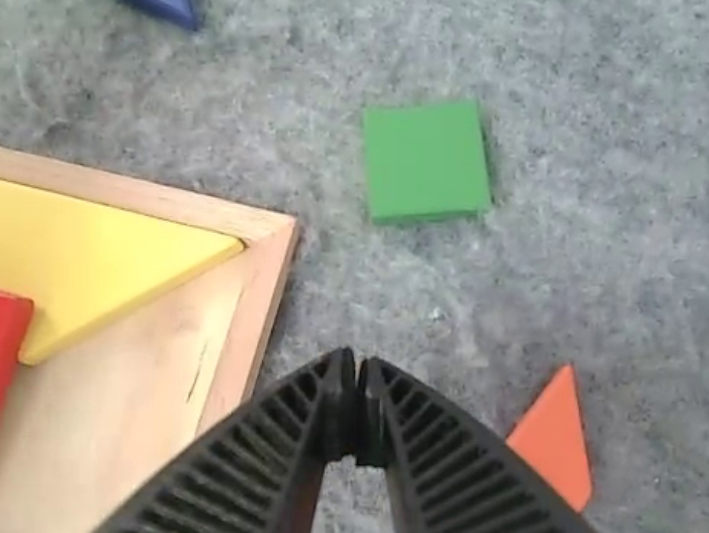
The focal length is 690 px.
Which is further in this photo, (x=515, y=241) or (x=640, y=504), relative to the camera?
(x=515, y=241)

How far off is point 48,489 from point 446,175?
0.142 metres

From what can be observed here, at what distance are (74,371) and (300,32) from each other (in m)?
0.128

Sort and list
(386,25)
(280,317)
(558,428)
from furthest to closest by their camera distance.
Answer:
1. (386,25)
2. (280,317)
3. (558,428)

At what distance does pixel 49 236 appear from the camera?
209mm

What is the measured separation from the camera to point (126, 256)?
20.5 centimetres

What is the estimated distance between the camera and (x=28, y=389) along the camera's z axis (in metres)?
0.204

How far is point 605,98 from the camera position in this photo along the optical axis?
219 millimetres

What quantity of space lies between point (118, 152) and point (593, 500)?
0.177 metres

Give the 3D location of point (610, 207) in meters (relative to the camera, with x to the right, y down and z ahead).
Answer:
(0.079, -0.018, 0.208)

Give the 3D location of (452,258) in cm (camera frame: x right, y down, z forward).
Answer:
(3.0, -0.3, 20.7)

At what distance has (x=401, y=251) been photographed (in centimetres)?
20.9

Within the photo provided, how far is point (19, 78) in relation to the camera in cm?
23.7

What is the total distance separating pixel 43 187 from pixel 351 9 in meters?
0.113

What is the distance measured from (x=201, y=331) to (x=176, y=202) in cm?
3.9

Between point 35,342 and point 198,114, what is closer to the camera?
point 35,342

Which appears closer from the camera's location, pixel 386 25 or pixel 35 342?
pixel 35 342

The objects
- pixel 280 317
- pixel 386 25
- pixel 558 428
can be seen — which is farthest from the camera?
pixel 386 25

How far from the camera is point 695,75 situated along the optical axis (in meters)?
0.219

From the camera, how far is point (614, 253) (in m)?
0.204

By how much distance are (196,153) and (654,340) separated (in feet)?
0.496

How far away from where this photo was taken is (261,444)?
0.338 ft

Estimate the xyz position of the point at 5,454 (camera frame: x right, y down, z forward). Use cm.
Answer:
(-9.6, 5.2, 19.9)
